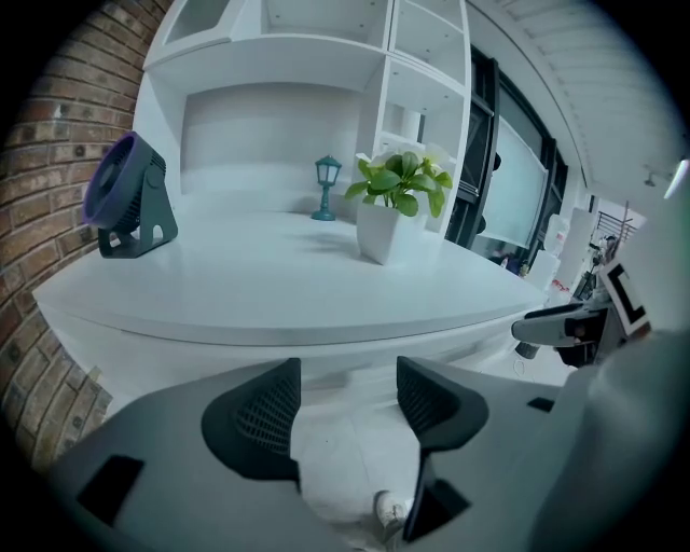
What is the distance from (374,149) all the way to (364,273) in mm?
361

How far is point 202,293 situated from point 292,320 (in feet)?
0.260

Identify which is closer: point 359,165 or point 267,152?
point 359,165

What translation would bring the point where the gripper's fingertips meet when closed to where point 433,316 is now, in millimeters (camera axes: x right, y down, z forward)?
(57, -23, 5)

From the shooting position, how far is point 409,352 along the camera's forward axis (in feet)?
0.377

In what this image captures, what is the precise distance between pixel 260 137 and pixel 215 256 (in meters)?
0.626

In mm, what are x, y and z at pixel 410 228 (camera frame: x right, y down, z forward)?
(68, -55, 170)

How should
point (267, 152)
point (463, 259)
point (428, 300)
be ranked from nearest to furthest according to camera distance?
point (428, 300)
point (463, 259)
point (267, 152)

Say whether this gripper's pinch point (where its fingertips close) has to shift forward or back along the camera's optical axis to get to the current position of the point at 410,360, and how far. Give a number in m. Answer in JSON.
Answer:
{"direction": "back", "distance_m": 0.023}

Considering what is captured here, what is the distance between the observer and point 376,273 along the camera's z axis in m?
0.172

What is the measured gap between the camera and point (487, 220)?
1275mm

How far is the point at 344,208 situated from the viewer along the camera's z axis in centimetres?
60.4

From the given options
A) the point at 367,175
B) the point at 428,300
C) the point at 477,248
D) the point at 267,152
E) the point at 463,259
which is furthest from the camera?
the point at 477,248

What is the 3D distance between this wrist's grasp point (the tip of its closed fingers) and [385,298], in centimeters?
4.8

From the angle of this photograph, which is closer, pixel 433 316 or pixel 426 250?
pixel 433 316

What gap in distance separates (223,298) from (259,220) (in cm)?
34.5

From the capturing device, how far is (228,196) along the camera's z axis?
509mm

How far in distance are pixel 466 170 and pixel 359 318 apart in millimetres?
1751

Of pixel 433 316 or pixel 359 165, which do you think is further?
pixel 359 165

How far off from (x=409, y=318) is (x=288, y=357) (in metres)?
0.085

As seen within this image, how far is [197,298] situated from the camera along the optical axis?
9.5cm

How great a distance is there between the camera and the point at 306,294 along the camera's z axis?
0.121 meters

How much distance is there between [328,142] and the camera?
21.26 inches

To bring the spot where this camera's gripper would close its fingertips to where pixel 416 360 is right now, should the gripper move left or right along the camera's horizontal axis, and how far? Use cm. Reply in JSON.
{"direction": "right", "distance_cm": 3.2}

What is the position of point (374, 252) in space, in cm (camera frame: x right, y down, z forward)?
(3.2, -2.9, 19.3)

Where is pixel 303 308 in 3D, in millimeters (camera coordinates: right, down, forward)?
(-30, 21, 106)

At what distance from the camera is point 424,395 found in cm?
6.4
